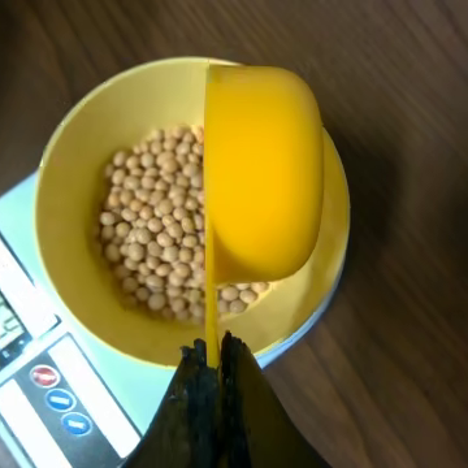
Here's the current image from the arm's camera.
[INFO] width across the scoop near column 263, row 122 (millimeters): 28
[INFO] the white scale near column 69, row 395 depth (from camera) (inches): 8.3
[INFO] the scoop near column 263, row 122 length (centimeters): 5.4
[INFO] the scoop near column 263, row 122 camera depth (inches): 3.8
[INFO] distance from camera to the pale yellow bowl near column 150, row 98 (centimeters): 17.8
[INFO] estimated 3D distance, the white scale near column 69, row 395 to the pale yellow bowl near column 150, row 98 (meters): 0.150
